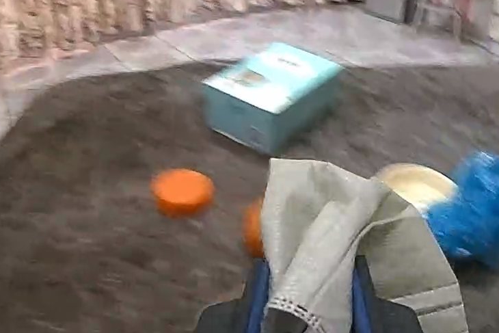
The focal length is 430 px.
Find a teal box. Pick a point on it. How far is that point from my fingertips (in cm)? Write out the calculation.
Where the fingertips would meet: at (304, 279), depth ≈ 13.1 cm
Teal box: at (281, 89), depth ≈ 35.0 cm
Forward = object depth - fingertip depth = 35.0 - 13.1 = 21.9 cm
Right of the fingertips ≈ -1.9 cm
Down from the fingertips ≈ -10.2 cm
Total distance = √(forward² + right² + down²) = √(21.9² + (-1.9)² + (-10.2)²) = 24.2 cm
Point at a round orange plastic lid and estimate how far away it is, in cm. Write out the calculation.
Pixel: (179, 191)
Edge pixels: (152, 192), (213, 192)
Apparent size = 213 - 152 = 61 px
Real size ≈ 4.4 cm
Distance = focal length × real size / apparent size = 430 × 4.4 / 61 = 31.0 cm
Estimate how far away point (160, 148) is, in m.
0.345
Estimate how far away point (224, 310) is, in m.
0.092
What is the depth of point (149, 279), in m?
0.239
